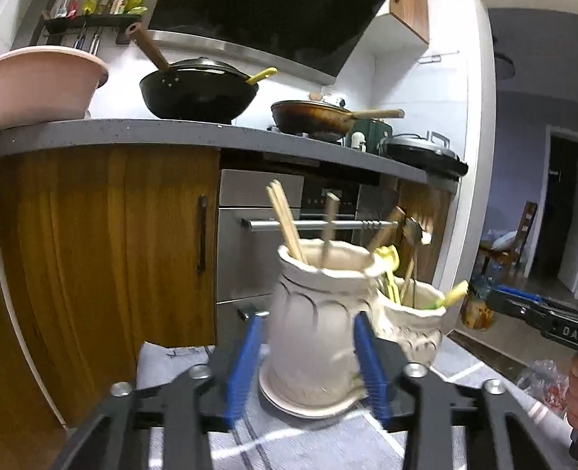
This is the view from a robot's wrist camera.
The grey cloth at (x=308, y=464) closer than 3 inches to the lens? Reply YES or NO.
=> NO.
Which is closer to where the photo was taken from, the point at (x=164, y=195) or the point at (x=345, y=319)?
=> The point at (x=345, y=319).
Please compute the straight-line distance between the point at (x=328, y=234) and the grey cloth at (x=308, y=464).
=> About 7.3 inches.
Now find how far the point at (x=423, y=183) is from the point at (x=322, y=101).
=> About 19.2 inches.
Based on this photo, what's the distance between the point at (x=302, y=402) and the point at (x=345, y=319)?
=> About 3.7 inches.
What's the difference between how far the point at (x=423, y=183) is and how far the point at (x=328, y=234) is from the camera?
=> About 29.3 inches.
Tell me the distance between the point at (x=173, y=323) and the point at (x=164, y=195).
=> About 10.6 inches.
